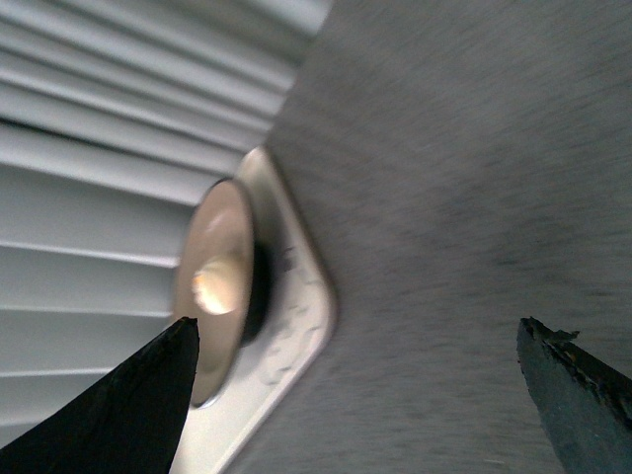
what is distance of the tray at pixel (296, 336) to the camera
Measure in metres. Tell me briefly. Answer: Close to 0.318 metres.
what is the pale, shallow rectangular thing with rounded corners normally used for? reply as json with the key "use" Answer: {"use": "holding or carrying items"}
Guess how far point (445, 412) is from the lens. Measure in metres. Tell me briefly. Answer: I'd estimate 0.197 metres.
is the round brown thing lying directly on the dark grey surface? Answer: no, it's on a white tray.
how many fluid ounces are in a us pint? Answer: 16 fluid ounces
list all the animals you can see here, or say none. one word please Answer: none
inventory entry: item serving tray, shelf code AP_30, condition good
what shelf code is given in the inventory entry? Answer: the shelf code is AP_30.
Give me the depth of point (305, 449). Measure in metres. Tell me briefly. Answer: Point (305, 449) sits about 0.287 metres away.
